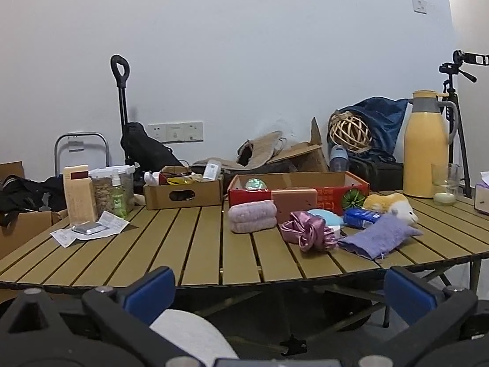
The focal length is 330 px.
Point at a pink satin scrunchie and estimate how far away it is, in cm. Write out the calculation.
Pixel: (309, 231)
Opposite edges: (298, 246), (323, 219)
Span in pixels = √((323 - 298)² + (246 - 219)²) = 37 px
Actual span ≈ 6.0 cm
Depth = focal length × actual span / span in pixels = 330 × 6.0 / 37 = 53.5 cm
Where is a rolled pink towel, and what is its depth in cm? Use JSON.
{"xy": [252, 215], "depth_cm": 63.8}
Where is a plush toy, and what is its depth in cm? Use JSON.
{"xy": [394, 206], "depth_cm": 64.1}
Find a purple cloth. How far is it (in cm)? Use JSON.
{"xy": [377, 238], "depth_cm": 52.1}
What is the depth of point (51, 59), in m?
1.213
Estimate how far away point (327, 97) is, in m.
1.485
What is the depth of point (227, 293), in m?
0.436
